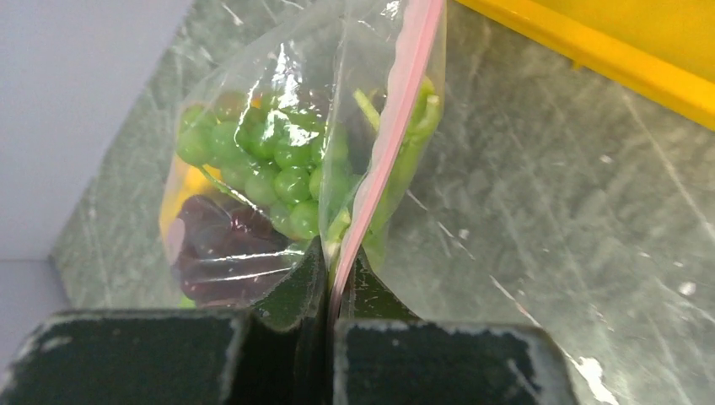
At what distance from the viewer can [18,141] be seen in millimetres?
469

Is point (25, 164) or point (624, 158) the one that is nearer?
point (624, 158)

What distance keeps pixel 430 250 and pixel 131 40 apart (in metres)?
0.458

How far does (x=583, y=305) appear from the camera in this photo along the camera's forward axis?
25.3 cm

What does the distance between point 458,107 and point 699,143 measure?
15.8cm

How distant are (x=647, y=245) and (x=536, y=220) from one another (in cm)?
6.8

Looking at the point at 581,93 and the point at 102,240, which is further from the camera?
the point at 102,240

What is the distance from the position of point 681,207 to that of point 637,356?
0.101 m

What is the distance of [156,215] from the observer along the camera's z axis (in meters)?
0.476

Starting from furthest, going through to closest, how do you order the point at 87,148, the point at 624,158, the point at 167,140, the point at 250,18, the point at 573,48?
the point at 87,148 > the point at 167,140 > the point at 250,18 > the point at 624,158 > the point at 573,48

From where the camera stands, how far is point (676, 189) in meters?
0.233

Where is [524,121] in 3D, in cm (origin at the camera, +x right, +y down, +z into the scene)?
(12.9, -6.4, 27.8)

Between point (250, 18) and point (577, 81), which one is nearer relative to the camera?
point (577, 81)

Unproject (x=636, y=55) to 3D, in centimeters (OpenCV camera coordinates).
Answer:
(15.3, -8.2, 19.7)

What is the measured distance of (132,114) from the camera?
20.36 inches

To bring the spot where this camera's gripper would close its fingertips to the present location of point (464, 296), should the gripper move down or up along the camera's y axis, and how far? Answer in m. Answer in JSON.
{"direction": "down", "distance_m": 0.056}

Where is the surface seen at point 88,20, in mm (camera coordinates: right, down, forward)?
(-314, -215, 421)

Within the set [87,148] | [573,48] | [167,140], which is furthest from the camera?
[87,148]

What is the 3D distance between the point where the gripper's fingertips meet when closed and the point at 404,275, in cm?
17.8

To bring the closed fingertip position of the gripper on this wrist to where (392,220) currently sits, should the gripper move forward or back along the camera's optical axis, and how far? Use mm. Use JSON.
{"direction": "forward", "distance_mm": 173}

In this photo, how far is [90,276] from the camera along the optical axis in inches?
21.42

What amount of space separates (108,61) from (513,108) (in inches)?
19.29

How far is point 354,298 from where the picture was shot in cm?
8.6

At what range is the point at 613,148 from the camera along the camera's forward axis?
250mm

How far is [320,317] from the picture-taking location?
0.073 metres

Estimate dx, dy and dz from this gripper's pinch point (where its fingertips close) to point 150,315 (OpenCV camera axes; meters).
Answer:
(-0.013, -0.007, -0.115)

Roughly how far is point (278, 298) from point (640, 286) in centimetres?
25.9
